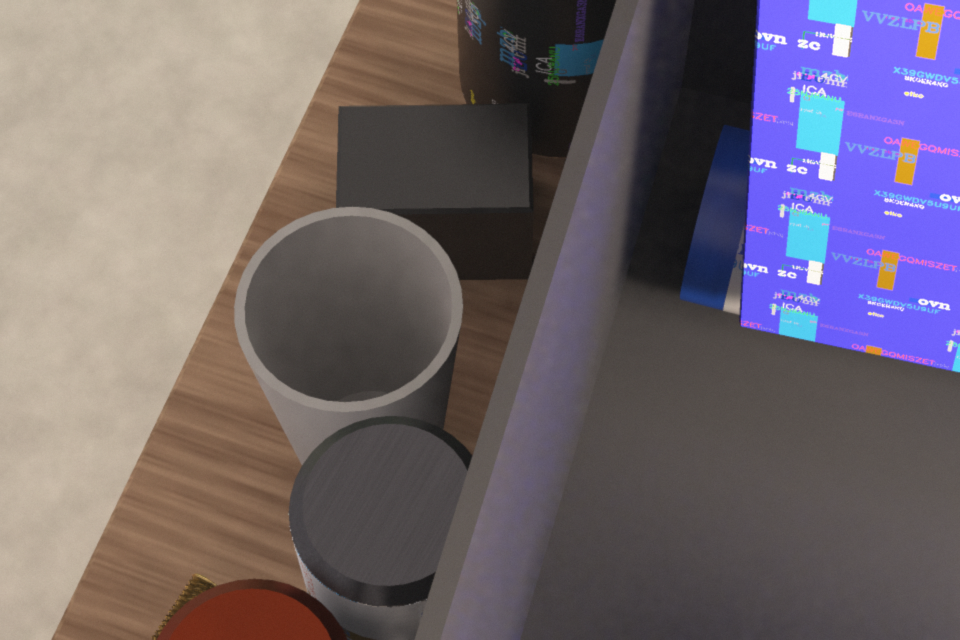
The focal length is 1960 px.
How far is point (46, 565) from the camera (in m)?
1.483
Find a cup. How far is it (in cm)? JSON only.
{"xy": [350, 322], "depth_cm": 62.9}
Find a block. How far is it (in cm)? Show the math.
Pixel: (446, 178)
Opposite edges: (336, 193), (532, 191)
Span in the image = √((532 − 336)² + (193 − 191)²) = 196 px
Real span ≈ 6.5 cm
Depth = focal length × real span / span in the image = 1960 × 6.5 / 196 = 65.0 cm
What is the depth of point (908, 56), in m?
0.477
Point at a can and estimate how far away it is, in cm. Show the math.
Pixel: (376, 521)
Opposite edges: (336, 618), (399, 416)
Span in the image = √((399 − 336)² + (618 − 416)²) = 212 px
Real span ≈ 5.7 cm
Depth = focal length × real span / span in the image = 1960 × 5.7 / 212 = 52.7 cm
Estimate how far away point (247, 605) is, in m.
0.500
